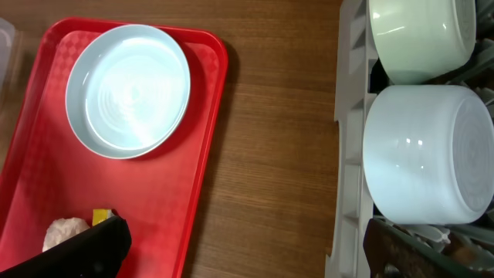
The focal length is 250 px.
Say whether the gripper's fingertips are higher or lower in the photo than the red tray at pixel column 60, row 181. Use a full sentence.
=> The gripper's fingertips are lower in the photo.
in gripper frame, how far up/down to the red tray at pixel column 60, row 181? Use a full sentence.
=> For the arm to point straight at the red tray at pixel column 60, row 181, its up/down shift in gripper coordinates is 13.3 cm down.
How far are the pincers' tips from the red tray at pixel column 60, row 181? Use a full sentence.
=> The straight-line distance between the gripper tips and the red tray at pixel column 60, row 181 is 37.1 cm.
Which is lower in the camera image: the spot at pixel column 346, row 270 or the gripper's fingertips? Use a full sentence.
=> In the camera image, the spot at pixel column 346, row 270 appears lower than the gripper's fingertips.
